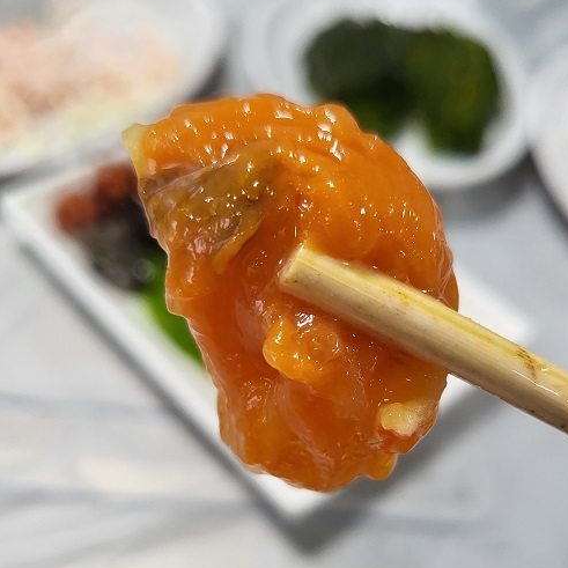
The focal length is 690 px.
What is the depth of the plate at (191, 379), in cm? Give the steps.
Opposite edges: (21, 185), (327, 505)
Physical size ≈ 16.4 cm
Apparent size = √((327 - 21)² + (505 - 185)²) = 443 px
Depth = focal length × physical size / apparent size = 690 × 16.4 / 443 = 25.5 cm
